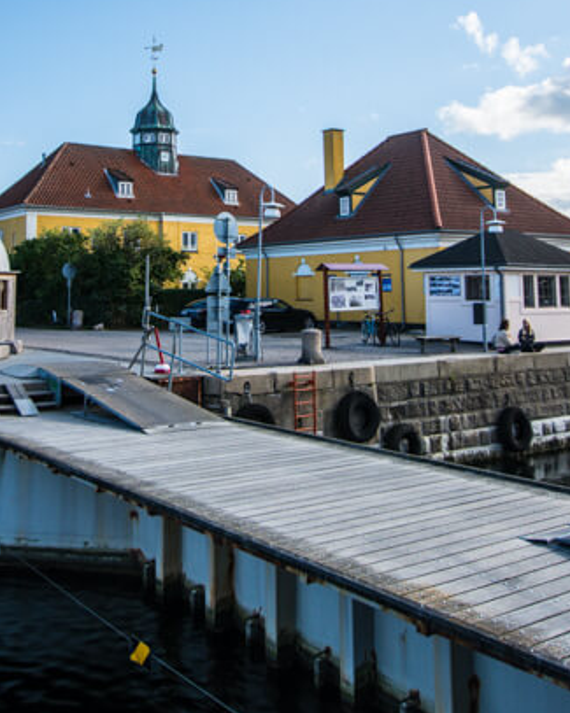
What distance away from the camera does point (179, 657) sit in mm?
8190

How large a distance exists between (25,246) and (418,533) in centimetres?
3726

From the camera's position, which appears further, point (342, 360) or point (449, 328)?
point (449, 328)

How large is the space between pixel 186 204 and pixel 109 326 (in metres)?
17.7

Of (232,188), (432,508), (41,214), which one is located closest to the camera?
(432,508)

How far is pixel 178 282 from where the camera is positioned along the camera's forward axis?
40.2 metres

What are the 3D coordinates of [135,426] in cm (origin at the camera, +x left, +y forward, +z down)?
(208, 1114, 97)

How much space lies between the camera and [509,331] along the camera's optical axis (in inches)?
923

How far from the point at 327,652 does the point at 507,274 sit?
714 inches

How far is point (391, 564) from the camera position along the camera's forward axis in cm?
580

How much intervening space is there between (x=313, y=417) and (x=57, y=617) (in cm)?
742

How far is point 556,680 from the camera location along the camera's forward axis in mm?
4398

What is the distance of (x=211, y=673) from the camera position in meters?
7.84

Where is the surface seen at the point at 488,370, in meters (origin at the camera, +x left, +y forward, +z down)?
(-4.87, 19.67, 0.32)

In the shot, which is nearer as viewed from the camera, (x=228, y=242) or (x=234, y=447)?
(x=234, y=447)

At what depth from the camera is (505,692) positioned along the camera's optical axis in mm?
5763

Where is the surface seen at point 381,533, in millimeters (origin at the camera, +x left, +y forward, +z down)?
(-764, 6547, 1408)

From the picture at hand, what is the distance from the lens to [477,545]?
6.29m

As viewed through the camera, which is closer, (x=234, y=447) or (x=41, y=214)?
(x=234, y=447)

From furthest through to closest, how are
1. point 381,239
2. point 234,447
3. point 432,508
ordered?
point 381,239
point 234,447
point 432,508

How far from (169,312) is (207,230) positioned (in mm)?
14347

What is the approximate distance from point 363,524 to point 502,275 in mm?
18051

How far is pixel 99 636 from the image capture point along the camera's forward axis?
8.79 metres
